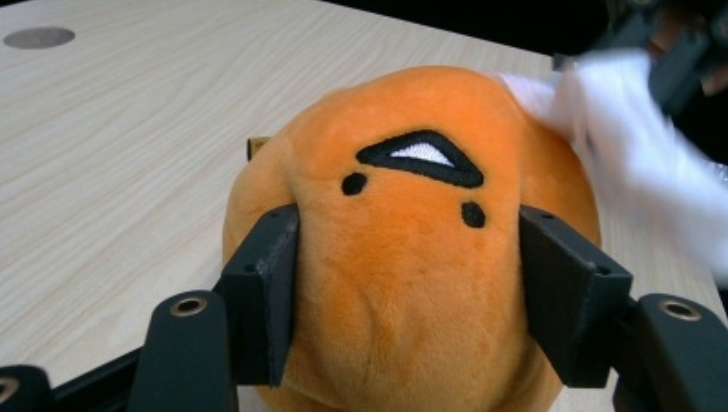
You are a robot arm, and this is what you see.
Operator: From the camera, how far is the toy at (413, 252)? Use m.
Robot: Around 0.08 m.
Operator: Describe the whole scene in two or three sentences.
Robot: A black two-fingered gripper is holding a rounded orange plush toy with an embroidered face that appears upside down. Beneath it is a pale table with a wood-grain surface and a round grey disc at the far left. On the right, something white is blurred near another black mechanical part, against a dark background.
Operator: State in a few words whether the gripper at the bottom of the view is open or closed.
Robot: Partly open, around an object
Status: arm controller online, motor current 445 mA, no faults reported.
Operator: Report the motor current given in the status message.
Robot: 445 mA
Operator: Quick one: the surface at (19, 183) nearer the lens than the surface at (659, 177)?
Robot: No.
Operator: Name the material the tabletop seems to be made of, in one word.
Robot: Wood
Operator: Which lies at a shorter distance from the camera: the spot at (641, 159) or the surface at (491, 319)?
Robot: The surface at (491, 319).
